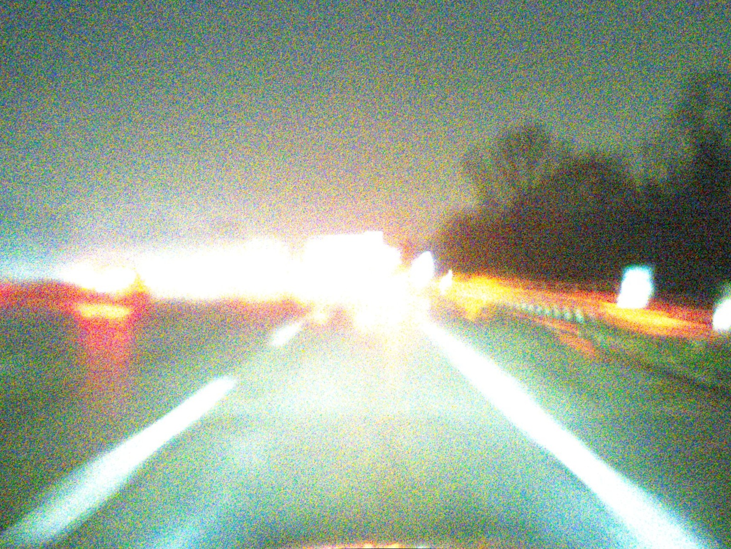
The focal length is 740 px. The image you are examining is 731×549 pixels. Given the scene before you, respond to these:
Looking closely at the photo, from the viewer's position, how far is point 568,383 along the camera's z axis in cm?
1055

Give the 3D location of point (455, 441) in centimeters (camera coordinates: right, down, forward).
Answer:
(84, 149, 688)

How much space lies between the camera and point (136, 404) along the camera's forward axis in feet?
28.1

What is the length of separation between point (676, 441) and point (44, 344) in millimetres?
12958

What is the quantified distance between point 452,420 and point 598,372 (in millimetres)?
4977

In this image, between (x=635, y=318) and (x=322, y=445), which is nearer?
(x=322, y=445)

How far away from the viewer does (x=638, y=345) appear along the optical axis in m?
15.1

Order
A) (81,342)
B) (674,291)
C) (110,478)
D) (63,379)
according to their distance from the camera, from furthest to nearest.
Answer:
(674,291) > (81,342) > (63,379) > (110,478)

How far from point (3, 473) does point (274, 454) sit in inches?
82.4

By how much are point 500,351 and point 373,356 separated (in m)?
2.84

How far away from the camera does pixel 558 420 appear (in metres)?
7.83

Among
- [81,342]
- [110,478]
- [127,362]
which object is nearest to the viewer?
[110,478]

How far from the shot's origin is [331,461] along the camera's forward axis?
6.33 m

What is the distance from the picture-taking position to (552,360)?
45.1 ft

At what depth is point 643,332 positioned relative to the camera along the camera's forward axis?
16.4 m

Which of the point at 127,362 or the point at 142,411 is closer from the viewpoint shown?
the point at 142,411

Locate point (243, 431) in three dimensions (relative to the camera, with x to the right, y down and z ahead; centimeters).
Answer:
(-120, 147, 733)

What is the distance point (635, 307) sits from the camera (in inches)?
699

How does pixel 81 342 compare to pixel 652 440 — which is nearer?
pixel 652 440

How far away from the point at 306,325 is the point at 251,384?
37.5 feet

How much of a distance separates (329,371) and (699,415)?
5.39m

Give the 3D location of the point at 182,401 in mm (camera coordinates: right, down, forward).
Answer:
(-2211, 1461, 8973)

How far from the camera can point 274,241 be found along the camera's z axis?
5569cm
